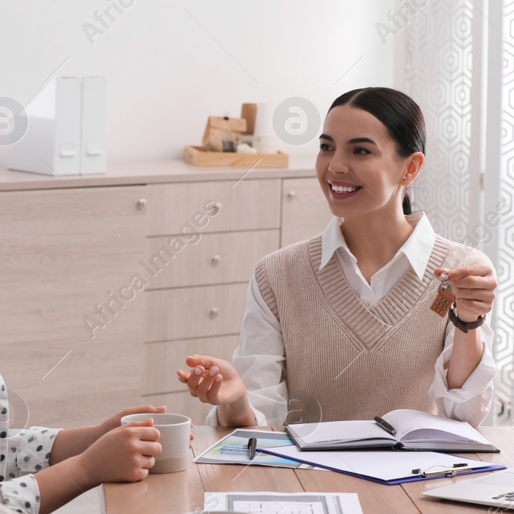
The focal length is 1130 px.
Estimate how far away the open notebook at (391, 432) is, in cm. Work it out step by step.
Endpoints: (285, 428), (478, 431)
Real size: about 33.8 cm
Apparent size = sqrt((478 - 285)^2 + (431 - 428)^2) = 193 px
Distance = focal length * real size / apparent size = 1130 * 33.8 / 193 = 197.9 cm
